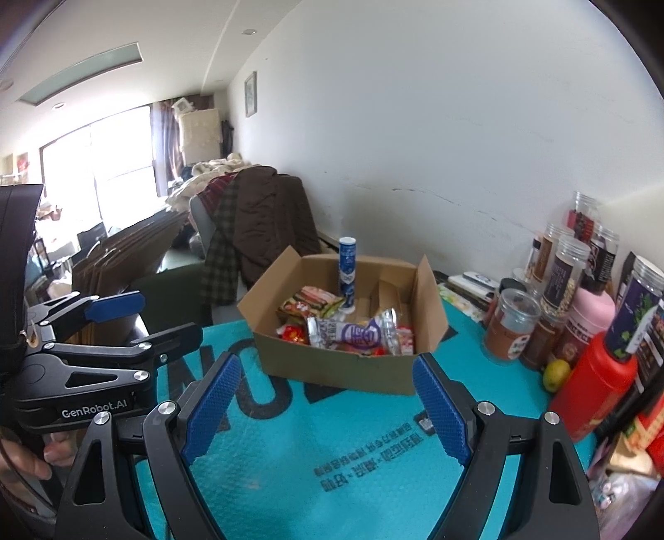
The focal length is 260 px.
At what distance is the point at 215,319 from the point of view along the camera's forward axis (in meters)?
0.867

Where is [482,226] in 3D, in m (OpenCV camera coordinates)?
(0.373, -0.138, 0.524)

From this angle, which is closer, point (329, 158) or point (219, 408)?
point (219, 408)

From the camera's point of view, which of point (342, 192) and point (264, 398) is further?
point (342, 192)

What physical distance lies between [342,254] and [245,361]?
239 mm

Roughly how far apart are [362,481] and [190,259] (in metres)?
1.602

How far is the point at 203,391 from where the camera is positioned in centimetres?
8.3

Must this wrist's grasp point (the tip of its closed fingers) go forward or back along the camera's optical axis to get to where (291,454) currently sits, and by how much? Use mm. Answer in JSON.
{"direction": "forward", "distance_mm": 124}

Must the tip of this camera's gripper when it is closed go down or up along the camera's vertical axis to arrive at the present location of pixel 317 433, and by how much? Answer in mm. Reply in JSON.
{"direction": "down", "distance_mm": 150}

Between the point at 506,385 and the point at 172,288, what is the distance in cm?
115.6

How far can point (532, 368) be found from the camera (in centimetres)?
32.8

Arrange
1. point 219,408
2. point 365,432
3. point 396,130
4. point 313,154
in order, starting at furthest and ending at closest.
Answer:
point 313,154, point 396,130, point 365,432, point 219,408

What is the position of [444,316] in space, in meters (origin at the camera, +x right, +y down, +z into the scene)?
(0.143, 0.040, 0.287)

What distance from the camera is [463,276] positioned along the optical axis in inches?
21.74

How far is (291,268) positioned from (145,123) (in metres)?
3.633

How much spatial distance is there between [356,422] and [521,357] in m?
0.318

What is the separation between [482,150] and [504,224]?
0.587 ft

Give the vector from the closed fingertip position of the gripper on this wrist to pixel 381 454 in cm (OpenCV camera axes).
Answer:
(6.3, 16.7, 12.2)

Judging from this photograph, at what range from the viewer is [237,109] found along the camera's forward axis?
2031mm

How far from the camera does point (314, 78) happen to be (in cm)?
89.1

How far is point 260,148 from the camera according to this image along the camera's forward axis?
5.632ft

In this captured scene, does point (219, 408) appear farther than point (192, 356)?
No

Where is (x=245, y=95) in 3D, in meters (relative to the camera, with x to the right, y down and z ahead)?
(-0.698, -1.608, 1.670)

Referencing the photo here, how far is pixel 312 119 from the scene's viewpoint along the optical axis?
1012 mm

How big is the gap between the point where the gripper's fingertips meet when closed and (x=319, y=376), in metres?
0.222

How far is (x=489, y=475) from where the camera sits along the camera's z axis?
1.77 inches

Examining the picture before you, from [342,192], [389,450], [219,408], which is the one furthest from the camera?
[342,192]
